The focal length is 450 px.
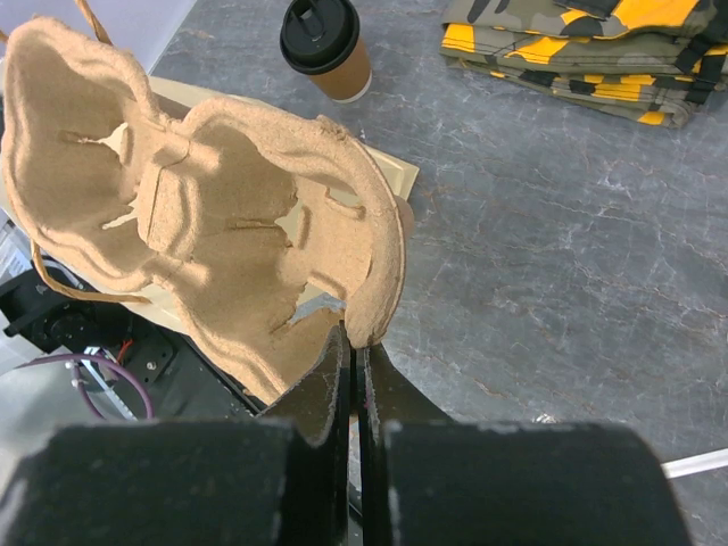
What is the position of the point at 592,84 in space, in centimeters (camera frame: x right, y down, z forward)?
(22.9, -18.9, 43.9)

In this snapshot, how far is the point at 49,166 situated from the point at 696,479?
515 mm

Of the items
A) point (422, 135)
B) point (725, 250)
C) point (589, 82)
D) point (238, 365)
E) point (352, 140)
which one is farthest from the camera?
point (422, 135)

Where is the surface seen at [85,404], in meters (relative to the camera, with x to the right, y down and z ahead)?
(-0.378, 0.178, 0.602)

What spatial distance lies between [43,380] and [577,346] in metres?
0.70

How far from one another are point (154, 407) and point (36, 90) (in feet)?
1.50

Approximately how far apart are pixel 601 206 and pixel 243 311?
0.39m

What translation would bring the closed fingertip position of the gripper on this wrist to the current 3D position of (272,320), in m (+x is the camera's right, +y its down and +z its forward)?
(-0.035, -0.002, 0.034)

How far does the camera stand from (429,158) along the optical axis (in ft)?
1.64

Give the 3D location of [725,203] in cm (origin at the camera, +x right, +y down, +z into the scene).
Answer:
(33.0, -6.5, 40.0)

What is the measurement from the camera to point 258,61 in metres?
0.60

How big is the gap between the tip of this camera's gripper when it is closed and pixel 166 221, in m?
0.09

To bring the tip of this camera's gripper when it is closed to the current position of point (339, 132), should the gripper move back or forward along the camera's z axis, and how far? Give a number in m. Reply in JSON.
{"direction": "back", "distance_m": 0.034}

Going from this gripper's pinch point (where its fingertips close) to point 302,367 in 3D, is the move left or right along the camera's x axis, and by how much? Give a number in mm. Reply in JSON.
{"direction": "left", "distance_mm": 20}

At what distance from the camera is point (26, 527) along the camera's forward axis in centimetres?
2.9

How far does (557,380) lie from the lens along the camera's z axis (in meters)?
0.42

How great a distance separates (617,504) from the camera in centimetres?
3.0

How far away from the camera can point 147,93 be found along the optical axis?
0.528ft

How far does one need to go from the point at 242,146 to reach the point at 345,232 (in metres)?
0.05

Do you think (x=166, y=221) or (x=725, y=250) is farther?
(x=725, y=250)

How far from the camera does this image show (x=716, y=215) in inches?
15.76

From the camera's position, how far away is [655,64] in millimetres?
402

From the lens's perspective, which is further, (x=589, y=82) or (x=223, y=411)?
(x=223, y=411)

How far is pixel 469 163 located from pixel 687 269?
0.753 ft

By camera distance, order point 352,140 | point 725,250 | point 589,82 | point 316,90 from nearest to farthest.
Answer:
point 352,140 < point 725,250 < point 589,82 < point 316,90

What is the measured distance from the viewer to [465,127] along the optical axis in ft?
1.61
